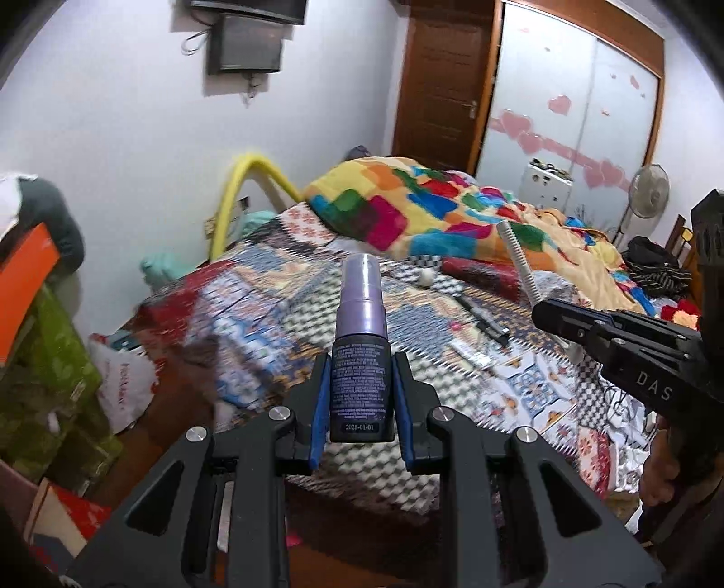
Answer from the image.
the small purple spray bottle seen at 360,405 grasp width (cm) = 2.3
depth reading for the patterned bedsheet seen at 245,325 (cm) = 40.5
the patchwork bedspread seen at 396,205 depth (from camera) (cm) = 81.9
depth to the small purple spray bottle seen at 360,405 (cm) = 9.4
